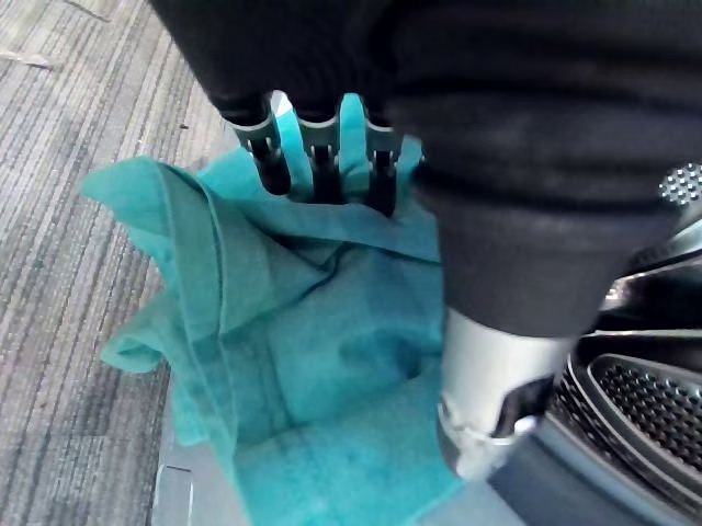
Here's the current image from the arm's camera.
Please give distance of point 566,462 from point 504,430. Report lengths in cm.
8.4 cm
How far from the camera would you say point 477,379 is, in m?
0.065 m
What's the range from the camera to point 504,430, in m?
0.069 m
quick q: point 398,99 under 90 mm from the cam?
Yes
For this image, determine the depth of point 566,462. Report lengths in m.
0.126 m
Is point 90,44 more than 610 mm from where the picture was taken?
No
